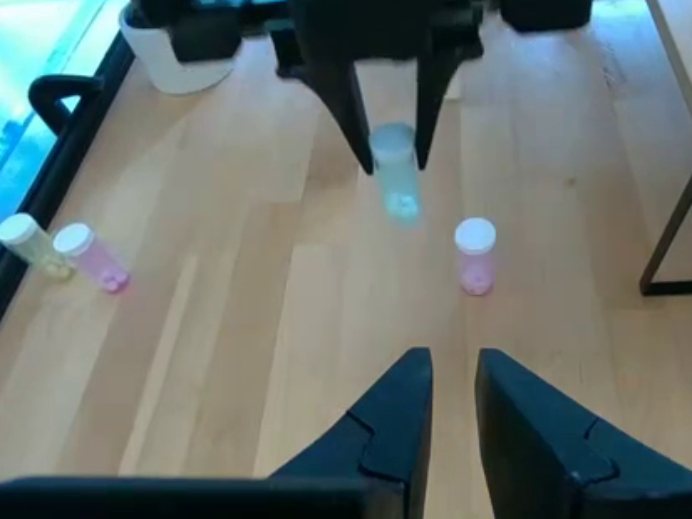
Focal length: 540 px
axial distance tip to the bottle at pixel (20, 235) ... 30 cm.
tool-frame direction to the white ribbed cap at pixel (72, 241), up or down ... Down.
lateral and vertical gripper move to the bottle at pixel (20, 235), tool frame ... 31 cm to the left, 5 cm down.
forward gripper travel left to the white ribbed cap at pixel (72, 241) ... 29 cm.
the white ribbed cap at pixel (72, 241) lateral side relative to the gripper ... Left.
